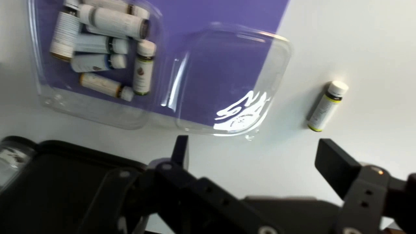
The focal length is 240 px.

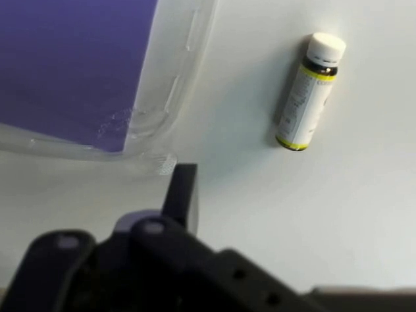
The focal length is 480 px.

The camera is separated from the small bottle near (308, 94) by 308 mm.
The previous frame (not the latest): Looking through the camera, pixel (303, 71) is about 332 mm away.
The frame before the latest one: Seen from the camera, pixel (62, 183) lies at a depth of 414 mm.
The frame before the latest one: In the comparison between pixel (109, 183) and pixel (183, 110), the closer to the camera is pixel (109, 183).
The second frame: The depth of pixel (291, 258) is 423 mm.
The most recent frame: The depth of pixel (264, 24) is 298 mm.
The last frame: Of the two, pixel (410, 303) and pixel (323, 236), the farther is pixel (323, 236).
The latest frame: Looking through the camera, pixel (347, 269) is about 427 mm away.
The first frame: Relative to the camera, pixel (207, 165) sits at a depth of 467 mm.
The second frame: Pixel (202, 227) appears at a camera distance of 406 mm.
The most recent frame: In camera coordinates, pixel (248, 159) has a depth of 362 mm.
